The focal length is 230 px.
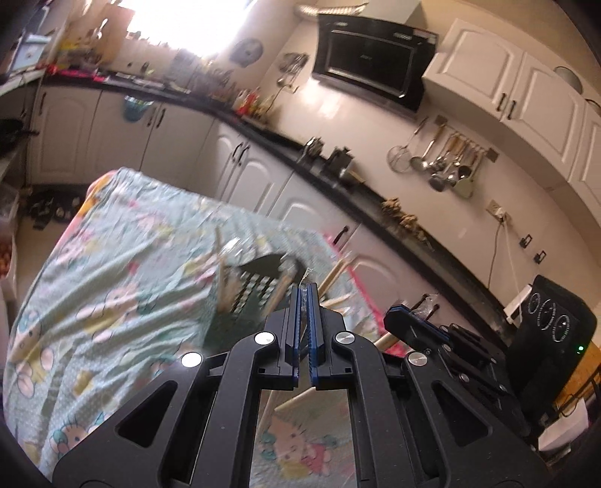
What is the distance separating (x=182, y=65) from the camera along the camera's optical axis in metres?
1.261

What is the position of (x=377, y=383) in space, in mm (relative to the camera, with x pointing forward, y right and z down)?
(55, 22, 42)

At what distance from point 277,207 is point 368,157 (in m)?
0.699

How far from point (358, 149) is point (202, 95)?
4.289 feet

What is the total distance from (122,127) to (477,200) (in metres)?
2.035

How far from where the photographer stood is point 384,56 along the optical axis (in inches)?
38.81

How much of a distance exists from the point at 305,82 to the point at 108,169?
1.588 m

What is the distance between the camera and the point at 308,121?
158.4 cm

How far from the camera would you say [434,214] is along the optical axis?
45.04 inches

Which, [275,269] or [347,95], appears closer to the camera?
[275,269]

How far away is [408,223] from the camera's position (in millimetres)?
1073

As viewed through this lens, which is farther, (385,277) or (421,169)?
(421,169)

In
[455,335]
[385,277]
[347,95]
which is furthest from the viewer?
[347,95]

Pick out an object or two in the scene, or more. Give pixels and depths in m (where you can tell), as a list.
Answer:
- pale green cartoon-print cloth (112,300): 0.249 m
- black countertop (360,195)

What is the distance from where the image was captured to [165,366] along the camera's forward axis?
22.9 centimetres

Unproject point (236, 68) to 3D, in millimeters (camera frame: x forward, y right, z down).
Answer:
(1571, -563, -1504)

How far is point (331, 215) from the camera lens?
91.2 cm

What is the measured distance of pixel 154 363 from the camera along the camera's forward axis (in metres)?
0.223
